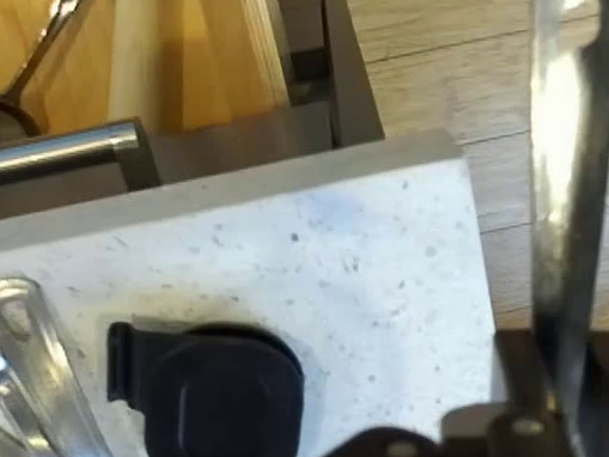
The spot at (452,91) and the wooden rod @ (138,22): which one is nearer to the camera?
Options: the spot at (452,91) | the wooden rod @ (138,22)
the wooden rod @ (138,22)
